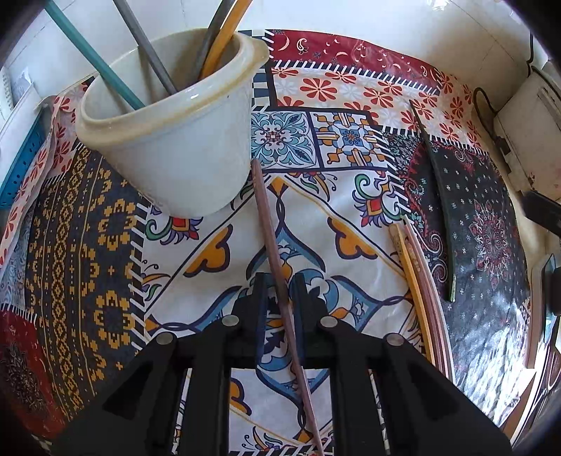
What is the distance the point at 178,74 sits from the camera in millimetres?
91

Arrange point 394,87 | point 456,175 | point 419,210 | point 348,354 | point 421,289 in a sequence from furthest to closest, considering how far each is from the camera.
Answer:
1. point 394,87
2. point 456,175
3. point 419,210
4. point 421,289
5. point 348,354

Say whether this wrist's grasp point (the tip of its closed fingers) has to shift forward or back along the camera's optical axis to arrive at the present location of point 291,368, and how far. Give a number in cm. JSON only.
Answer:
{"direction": "back", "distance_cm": 1.9}

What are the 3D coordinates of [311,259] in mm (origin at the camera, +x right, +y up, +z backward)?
(19, -21, -135)

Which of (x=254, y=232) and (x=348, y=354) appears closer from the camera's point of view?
(x=348, y=354)

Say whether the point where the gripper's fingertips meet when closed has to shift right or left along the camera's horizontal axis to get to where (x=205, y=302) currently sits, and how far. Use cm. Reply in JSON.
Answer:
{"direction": "left", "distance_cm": 4.6}

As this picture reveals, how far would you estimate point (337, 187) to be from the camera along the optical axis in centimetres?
15.2

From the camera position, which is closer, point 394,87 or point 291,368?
point 291,368

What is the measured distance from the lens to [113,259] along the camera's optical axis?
121 mm

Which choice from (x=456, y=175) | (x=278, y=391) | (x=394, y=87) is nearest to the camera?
(x=278, y=391)

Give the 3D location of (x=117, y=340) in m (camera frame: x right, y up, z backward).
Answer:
(-0.114, -0.080, -0.103)

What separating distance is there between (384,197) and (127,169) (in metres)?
0.169

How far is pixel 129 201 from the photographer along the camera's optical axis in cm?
13.7

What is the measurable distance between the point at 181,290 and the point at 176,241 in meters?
0.032

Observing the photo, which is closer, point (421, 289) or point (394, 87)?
point (421, 289)

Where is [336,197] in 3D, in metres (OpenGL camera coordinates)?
(0.040, 0.020, -0.150)

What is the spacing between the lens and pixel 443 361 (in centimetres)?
11.0

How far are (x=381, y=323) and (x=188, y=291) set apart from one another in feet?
0.420

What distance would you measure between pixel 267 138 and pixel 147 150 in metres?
0.116

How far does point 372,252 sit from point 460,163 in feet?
0.611

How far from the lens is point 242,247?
0.437ft

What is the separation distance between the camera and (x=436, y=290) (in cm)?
13.1

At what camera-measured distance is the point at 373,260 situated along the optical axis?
0.453ft

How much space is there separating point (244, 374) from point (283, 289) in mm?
60

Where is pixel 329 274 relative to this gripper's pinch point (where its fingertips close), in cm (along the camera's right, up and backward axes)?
(3.1, 0.4, -0.3)

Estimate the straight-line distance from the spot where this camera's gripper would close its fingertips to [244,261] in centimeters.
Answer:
2.6

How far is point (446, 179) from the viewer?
0.172 metres
